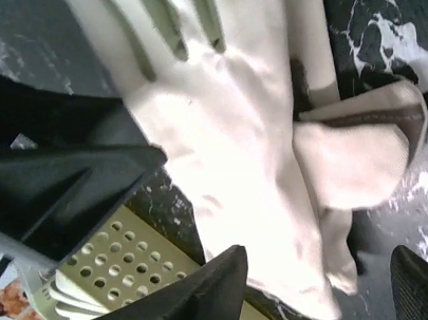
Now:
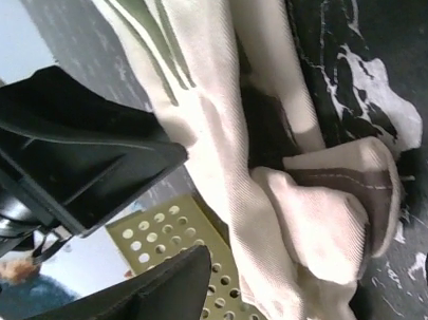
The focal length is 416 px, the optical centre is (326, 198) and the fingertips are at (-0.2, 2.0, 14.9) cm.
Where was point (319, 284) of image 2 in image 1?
[323, 226]
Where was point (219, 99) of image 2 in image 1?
[266, 60]
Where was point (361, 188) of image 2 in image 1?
[398, 120]
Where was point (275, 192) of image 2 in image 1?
[302, 142]
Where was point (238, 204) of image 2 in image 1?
[281, 152]
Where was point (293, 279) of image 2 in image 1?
[314, 219]
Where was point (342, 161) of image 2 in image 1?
[372, 104]
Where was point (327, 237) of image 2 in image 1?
[368, 165]
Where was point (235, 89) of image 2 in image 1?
[285, 49]
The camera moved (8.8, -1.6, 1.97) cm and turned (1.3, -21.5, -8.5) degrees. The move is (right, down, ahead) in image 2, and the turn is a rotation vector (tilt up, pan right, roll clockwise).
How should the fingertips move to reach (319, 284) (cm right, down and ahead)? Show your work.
Match in image 1: (323, 226)
Lens distortion: small
Without the rotation = (323, 226) rotated by (-1.3, 21.5, 8.5) degrees = (481, 249)
Parallax in x = 481 − 319 = 162 px
Pixels from centre = 481 − 326 = 155 px
Depth = (focal length × move right − pixels from centre × move ahead) ÷ parallax = (416 × 8.8 − 155 × 1.97) ÷ 162 = (3660.8 − 305.35) ÷ 162 = 3355.45 ÷ 162 = 20.7 cm
Right of the camera = (x − centre x) × depth ÷ focal length = (319 − 326) × 20.7 ÷ 416 = -0.3 cm
Down from the camera = (y − centre y) × depth ÷ focal length = (284 − 198) × 20.7 ÷ 416 = 4.3 cm
Offset = (right, down, depth) − fingertips = (-0.3, 4.3, 20.7) − (-0.2, 2.0, 14.9) = (-0.1, 2.3, 5.8) cm
Is that point where the fingertips would close? no
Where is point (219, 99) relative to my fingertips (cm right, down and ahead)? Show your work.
Match in image 1: (266, 60)
Lens distortion: small
Without the rotation = (266, 60) rotated by (-1.3, 21.5, 8.5) degrees = (445, 71)
Parallax in x = 445 − 219 = 226 px
Pixels from centre = 445 − 326 = 119 px
Depth = (focal length × move right − pixels from centre × move ahead) ÷ parallax = (416 × 8.8 − 119 × 1.97) ÷ 226 = (3660.8 − 234.43) ÷ 226 = 3426.37 ÷ 226 = 15.2 cm
Right of the camera = (x − centre x) × depth ÷ focal length = (219 − 326) × 15.2 ÷ 416 = -3.9 cm
Down from the camera = (y − centre y) × depth ÷ focal length = (99 − 198) × 15.2 ÷ 416 = -3.6 cm
Offset = (right, down, depth) − fingertips = (-3.9, -3.6, 15.2) − (-0.2, 2.0, 14.9) = (-3.7, -5.6, 0.3) cm
Is that point where the fingertips would close? no
